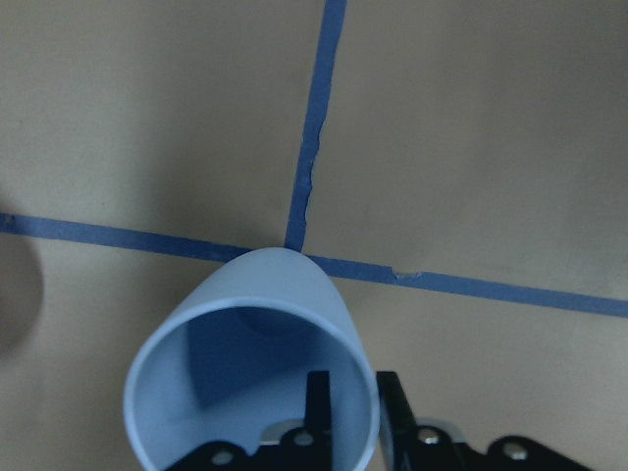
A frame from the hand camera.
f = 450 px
Q: Any idea how far the point at <497, 190> is from the cup located at <245, 343> in metres?
A: 0.154 meters
Q: Any idea how far the point at <216, 130> is from the point at <29, 194> in metres?
A: 0.097 meters
Q: Any idea how far the point at <443, 297> is from the point at <185, 133> in metres?
A: 0.161 meters
Q: Any idea how far the point at <403, 271> is from the point at <209, 28> in metres?
A: 0.155 meters
Q: Give me the depth of the cup located at <245, 343>. (in metres)
A: 0.233 meters
